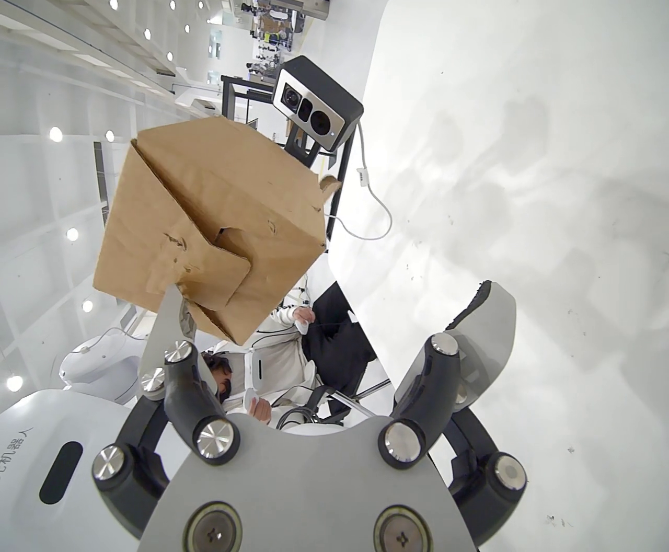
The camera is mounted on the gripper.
- I need to know which is nearer the camera, point x=83, y=484 or point x=417, y=131. Reply in plain English.
- Going with point x=83, y=484.
- I need to know which is nearer the camera, point x=384, y=206 or point x=176, y=298. Reply in plain English.
- Going with point x=176, y=298.
- I need to know which is nearer the camera, point x=345, y=215 or point x=424, y=55. Reply in plain English.
- Going with point x=424, y=55.
- Report the point-to-point distance between point x=384, y=206 and point x=79, y=266. (Unit: m) Reply in plain English.
- Looks like 4.743 m.
